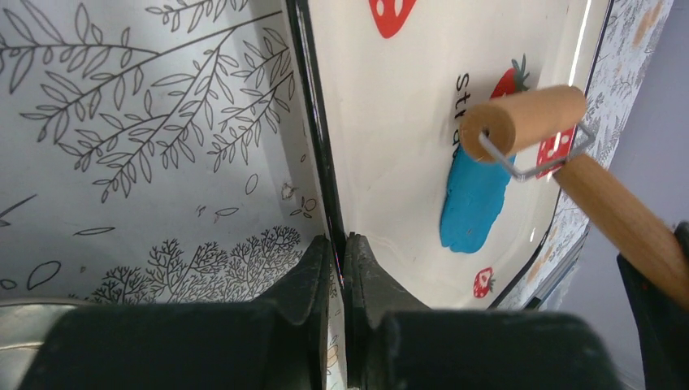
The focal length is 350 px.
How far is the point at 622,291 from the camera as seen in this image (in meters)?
0.642

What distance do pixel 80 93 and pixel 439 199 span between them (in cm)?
17.4

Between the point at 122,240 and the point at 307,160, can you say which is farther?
the point at 307,160

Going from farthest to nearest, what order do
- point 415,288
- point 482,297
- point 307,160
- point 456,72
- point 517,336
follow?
point 482,297, point 415,288, point 456,72, point 307,160, point 517,336

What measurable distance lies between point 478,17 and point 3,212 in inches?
7.52

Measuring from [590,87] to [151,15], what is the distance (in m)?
0.384

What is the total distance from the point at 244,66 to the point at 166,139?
0.031 metres

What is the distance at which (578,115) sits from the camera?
20.2cm

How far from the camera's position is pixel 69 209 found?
0.086 m

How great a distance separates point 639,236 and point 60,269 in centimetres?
23.6

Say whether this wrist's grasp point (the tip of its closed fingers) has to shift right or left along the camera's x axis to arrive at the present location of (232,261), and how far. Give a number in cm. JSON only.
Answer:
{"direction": "left", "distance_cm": 3.9}

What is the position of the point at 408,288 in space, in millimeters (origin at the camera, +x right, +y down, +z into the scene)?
(39, 57, 221)

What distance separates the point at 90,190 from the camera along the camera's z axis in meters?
0.088

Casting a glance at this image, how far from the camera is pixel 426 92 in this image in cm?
16.2

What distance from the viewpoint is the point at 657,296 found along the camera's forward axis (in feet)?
0.561

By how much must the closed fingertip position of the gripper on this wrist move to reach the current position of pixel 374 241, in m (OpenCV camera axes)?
(0.017, 0.003, 0.028)

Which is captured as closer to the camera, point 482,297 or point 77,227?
point 77,227

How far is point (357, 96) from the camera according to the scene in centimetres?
13.5

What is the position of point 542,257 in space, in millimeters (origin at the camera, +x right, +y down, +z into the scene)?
(265, 79, 469)

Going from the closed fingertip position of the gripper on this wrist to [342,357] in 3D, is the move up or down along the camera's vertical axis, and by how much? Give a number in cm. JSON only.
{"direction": "down", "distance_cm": 6.7}

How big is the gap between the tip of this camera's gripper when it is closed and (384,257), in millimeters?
48

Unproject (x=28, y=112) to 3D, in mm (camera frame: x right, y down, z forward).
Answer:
(-69, -19, 75)

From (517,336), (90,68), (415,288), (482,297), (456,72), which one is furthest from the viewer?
(482,297)

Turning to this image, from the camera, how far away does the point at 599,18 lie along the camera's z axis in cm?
27.1

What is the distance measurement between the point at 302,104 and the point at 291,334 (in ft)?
0.305

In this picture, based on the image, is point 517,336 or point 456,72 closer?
point 517,336

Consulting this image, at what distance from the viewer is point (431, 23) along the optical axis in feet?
0.484
